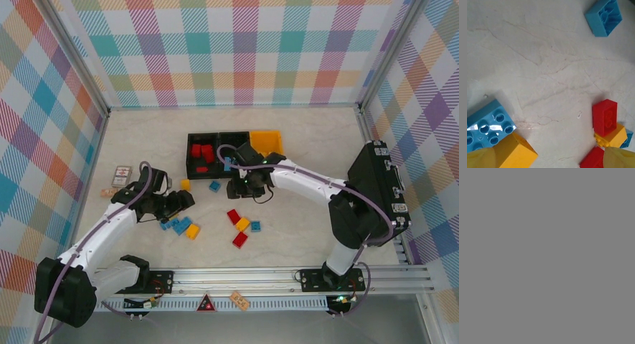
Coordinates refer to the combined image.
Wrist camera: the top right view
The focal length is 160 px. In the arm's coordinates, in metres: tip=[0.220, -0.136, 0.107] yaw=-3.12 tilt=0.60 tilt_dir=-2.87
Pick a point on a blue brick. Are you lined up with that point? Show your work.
Blue brick: at (481, 133)
Spot straight below the gripper: (506, 114)
Error right in the picture ≈ -0.023 m
Error up in the picture ≈ -0.013 m
Picture right, in the arm's axes = (cos(yaw), sin(yaw)) = (cos(-3.12), sin(-3.12)) = (-1.000, -0.022)
Picture up, in the arm's axes = (-sin(yaw), cos(yaw)) = (0.022, -1.000)
Move = error right * picture right + error up * picture up = -0.023 * (-1.000, -0.022) + (-0.013) * (0.022, -1.000) = (0.023, 0.014) m
New position = tip + move = (0.220, -0.136) + (0.023, 0.014) = (0.243, -0.122) m
Distance to move = sqrt(0.023^2 + 0.014^2) = 0.027 m
Lined up (within 0.02 m)? 0.027 >= 0.02, so no
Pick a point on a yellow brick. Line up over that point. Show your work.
Yellow brick: at (514, 158)
Spot straight below the gripper: (506, 114)
Error right in the picture ≈ 0.001 m
Error up in the picture ≈ -0.043 m
Picture right, in the arm's axes = (cos(yaw), sin(yaw)) = (cos(-3.12), sin(-3.12)) = (-1.000, -0.022)
Picture up, in the arm's axes = (-sin(yaw), cos(yaw)) = (0.022, -1.000)
Move = error right * picture right + error up * picture up = 0.001 * (-1.000, -0.022) + (-0.043) * (0.022, -1.000) = (-0.002, 0.043) m
New position = tip + move = (0.220, -0.136) + (-0.002, 0.043) = (0.218, -0.093) m
Distance to move = sqrt((-0.002)^2 + 0.043^2) = 0.043 m
Lined up before the move (within 0.02 m)? 0.043 >= 0.02, so no
